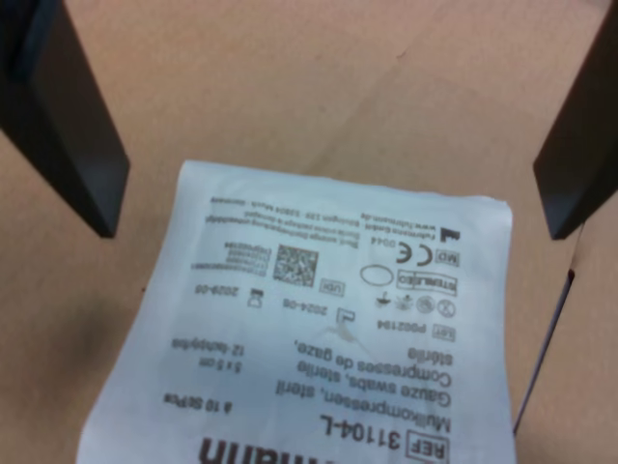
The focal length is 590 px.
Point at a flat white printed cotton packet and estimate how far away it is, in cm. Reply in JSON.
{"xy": [319, 337], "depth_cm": 11.0}
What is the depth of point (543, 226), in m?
0.167
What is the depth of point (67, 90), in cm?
9.3
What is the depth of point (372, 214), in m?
0.127
